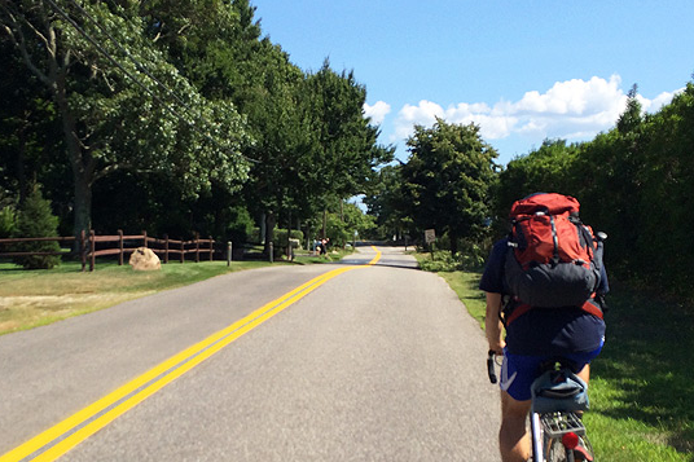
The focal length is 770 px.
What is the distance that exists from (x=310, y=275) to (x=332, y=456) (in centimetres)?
2117

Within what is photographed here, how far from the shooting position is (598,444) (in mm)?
6127

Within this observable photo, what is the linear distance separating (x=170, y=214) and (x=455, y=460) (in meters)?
40.8

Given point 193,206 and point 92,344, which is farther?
point 193,206

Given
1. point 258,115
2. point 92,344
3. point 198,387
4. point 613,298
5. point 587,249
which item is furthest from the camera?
point 258,115

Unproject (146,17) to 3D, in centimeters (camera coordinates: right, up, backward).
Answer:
(-852, 904, -3273)

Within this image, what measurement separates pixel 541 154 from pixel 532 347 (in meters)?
28.4

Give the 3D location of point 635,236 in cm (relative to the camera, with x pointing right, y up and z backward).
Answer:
(690, -16, -1914)

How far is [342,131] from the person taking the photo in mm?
48424

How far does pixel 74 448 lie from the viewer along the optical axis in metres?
5.46

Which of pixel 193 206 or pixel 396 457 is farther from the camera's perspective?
pixel 193 206

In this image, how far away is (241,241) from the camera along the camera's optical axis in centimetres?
5964

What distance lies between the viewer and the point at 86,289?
1991 cm

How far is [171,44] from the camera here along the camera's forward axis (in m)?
37.0

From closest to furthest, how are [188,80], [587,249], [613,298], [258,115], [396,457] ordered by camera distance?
1. [587,249]
2. [396,457]
3. [613,298]
4. [188,80]
5. [258,115]

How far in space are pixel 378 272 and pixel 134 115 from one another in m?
11.2

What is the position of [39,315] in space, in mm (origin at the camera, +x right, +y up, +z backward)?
(-5994, -1629, -14437)

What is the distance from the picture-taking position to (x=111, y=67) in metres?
28.8

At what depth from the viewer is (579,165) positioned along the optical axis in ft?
74.2

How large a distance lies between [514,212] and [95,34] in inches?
1064

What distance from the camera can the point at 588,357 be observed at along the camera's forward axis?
380 centimetres

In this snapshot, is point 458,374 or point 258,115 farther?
point 258,115

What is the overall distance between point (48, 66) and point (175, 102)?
6985mm
